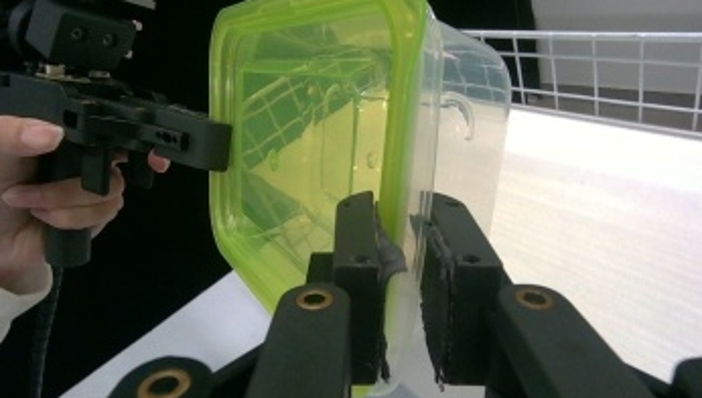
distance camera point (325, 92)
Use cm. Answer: 16.9 cm
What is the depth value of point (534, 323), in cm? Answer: 6.1 cm
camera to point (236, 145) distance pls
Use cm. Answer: 21.3 cm
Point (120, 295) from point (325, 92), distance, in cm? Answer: 118.5 cm
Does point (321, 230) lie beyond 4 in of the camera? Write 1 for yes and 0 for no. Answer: 1
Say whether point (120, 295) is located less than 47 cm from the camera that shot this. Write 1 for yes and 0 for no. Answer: 0
